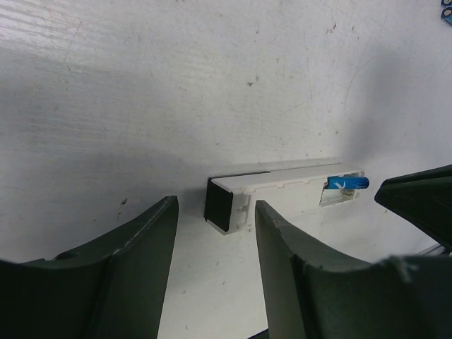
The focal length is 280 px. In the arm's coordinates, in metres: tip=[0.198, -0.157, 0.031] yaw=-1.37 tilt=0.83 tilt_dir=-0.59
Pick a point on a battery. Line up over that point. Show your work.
Battery: pixel (346, 182)
Spot straight below the gripper: (195, 192)
Offset right in the picture: about 0.122 m
Offset up in the picture: about -0.014 m, after correcting for the viewing angle (in raw pixels, the point is above the landing spot)
Picture right, in the arm's axes = (cos(yaw), sin(yaw)) = (cos(-1.37), sin(-1.37)) = (0.199, -0.980)
Picture up, in the arm's axes = (-sin(yaw), cos(yaw)) = (0.980, 0.199)
Move = offset right * picture right + offset up * picture up = 0.122 * (0.199, -0.980) + (-0.014) * (0.980, 0.199) = (0.011, -0.122) m
New position = tip + move = (0.198, -0.157) + (0.011, -0.122) = (0.209, -0.279) m
Length of the move = sqrt(0.011^2 + (-0.122)^2) = 0.122 m
Lined up before moving (within 0.02 m)? 0.122 >= 0.02, so no
